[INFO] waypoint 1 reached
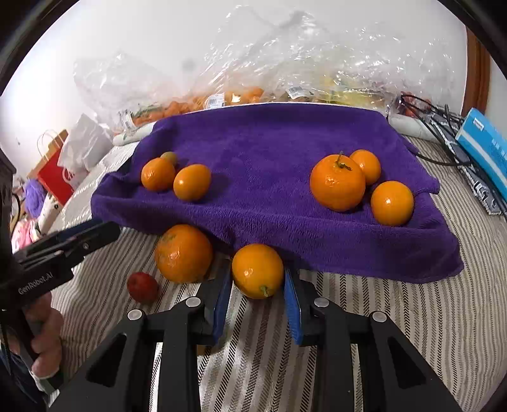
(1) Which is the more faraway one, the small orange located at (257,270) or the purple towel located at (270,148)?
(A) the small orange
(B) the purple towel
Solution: B
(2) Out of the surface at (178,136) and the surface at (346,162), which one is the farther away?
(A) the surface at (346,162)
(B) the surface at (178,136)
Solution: B
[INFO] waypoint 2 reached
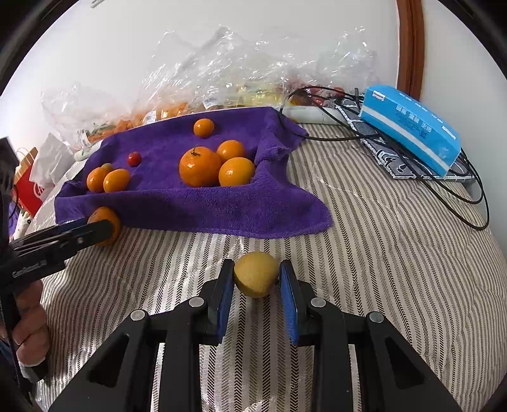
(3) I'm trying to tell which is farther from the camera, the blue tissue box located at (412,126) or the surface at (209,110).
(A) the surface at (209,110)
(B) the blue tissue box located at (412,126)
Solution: A
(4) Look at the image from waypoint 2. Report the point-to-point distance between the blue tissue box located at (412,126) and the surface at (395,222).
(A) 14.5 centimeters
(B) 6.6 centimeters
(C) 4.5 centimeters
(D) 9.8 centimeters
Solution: A
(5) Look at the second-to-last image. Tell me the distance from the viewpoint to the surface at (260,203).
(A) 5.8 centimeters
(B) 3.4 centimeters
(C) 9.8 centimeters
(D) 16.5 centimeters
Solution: D
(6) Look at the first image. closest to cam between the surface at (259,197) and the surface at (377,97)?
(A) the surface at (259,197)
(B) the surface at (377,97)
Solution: A
